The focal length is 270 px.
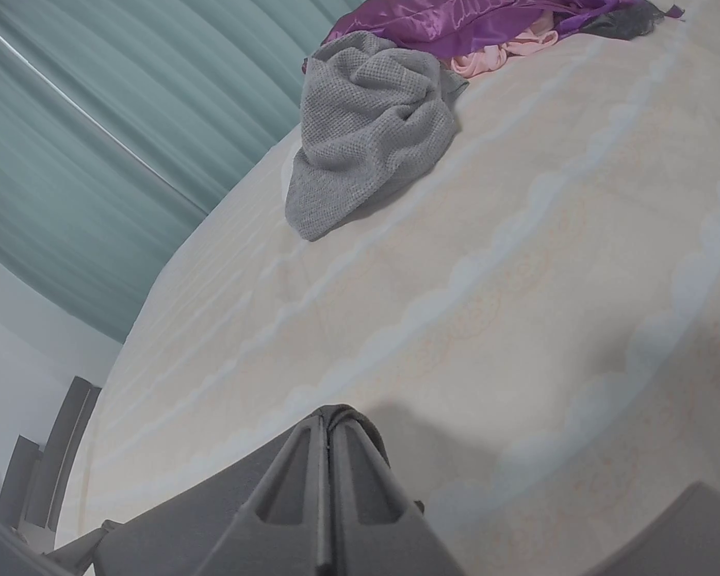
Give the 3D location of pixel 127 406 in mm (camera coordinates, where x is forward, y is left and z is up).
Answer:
(339, 400, -213)

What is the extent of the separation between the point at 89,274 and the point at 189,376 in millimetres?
2063

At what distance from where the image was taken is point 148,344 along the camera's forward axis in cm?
46.1

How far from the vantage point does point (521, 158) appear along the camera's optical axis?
140 millimetres

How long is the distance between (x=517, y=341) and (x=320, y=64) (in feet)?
0.779

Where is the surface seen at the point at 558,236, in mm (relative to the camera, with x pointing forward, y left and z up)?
(104, -87, 22)

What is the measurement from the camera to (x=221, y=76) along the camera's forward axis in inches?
37.65

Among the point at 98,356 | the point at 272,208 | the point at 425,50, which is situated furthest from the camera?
the point at 98,356

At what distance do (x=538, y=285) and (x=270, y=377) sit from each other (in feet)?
0.522

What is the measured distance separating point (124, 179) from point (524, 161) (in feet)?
5.838

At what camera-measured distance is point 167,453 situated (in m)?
0.187

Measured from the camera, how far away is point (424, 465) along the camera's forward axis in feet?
0.288

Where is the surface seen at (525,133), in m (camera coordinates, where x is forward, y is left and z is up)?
(0.148, -0.112, 0.099)

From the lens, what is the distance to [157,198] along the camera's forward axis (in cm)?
121.9

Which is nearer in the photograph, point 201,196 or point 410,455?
point 410,455

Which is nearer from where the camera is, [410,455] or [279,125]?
[410,455]

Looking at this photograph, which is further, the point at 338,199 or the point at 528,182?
the point at 338,199

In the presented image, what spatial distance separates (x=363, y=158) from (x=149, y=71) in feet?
4.973

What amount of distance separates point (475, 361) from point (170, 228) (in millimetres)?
1757

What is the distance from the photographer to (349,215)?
0.716 feet

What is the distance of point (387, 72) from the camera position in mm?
166

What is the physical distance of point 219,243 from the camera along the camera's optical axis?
1.686 ft

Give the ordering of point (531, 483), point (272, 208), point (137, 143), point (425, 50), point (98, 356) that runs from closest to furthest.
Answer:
point (531, 483), point (425, 50), point (272, 208), point (137, 143), point (98, 356)
